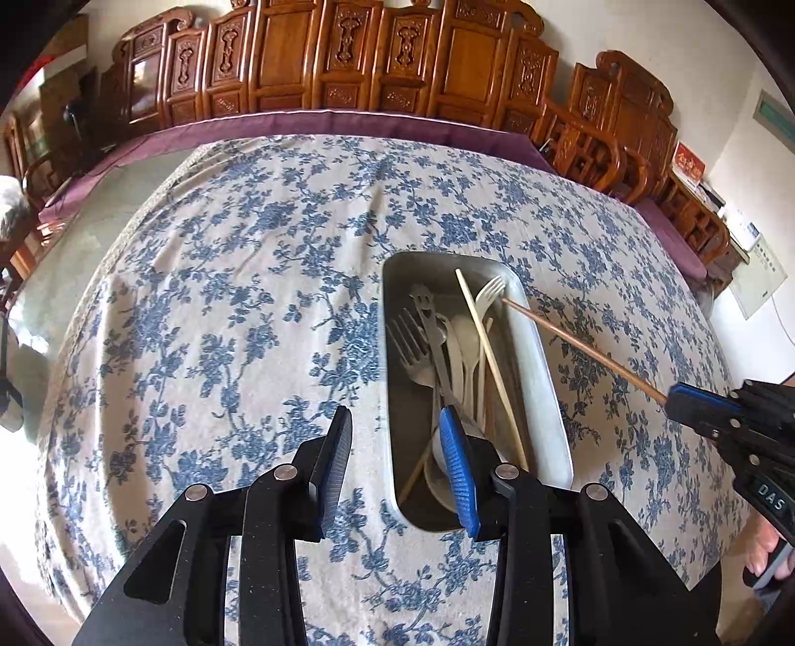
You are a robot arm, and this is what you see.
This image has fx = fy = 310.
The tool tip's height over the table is 9.4 cm.
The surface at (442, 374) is 2.5 cm above the table.
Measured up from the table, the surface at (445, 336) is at 2.7 cm.
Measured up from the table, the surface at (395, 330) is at 4.1 cm.
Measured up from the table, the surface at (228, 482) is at 0.0 cm.
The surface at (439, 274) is 3.3 cm above the table.
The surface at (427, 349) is 2.8 cm above the table.
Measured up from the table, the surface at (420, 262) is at 4.5 cm.
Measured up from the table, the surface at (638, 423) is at 0.0 cm.
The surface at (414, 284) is 3.0 cm above the table.
